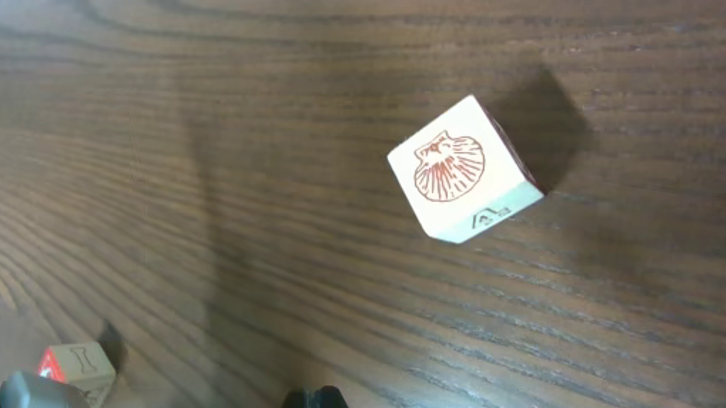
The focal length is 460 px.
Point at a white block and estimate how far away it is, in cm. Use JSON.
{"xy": [468, 184], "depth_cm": 12.6}
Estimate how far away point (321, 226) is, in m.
0.190
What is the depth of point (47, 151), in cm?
34.7
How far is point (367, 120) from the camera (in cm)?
18.1
